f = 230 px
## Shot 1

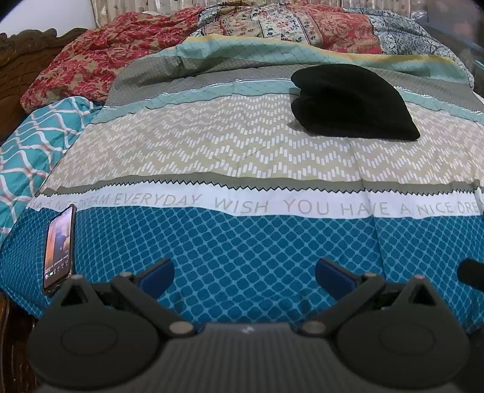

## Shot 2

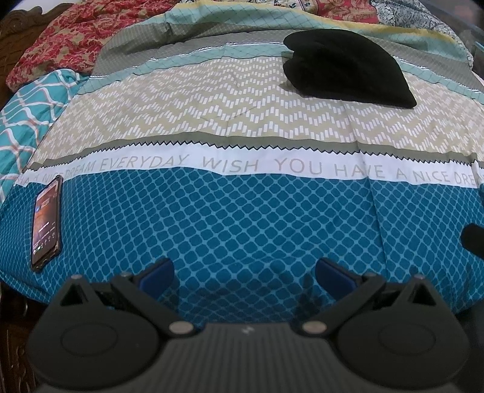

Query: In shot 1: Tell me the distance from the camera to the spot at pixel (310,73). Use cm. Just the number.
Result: 38
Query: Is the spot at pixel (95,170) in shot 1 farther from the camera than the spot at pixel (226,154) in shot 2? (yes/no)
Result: Yes.
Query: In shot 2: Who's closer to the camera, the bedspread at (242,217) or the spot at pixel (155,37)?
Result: bedspread at (242,217)
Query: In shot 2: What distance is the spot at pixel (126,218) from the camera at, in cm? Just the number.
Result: 21
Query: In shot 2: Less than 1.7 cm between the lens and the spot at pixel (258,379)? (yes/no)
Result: No.
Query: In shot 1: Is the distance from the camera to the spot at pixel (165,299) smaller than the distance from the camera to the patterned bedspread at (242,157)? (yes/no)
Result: Yes.
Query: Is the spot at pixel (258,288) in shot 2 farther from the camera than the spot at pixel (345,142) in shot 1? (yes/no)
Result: No.
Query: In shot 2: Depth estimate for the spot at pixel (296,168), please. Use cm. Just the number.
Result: 23
